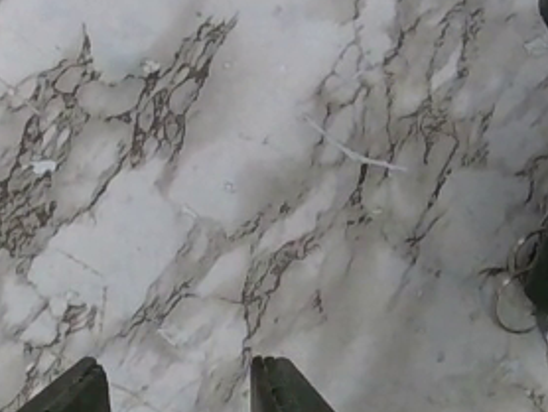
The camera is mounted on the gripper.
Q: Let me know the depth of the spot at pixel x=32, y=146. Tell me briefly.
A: 11.3 inches, roughly.
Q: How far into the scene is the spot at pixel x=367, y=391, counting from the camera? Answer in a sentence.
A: It's about 10.5 inches away.
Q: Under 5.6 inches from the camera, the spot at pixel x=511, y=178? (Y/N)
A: N.
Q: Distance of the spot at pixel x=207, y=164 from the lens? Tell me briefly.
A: 11.3 inches.
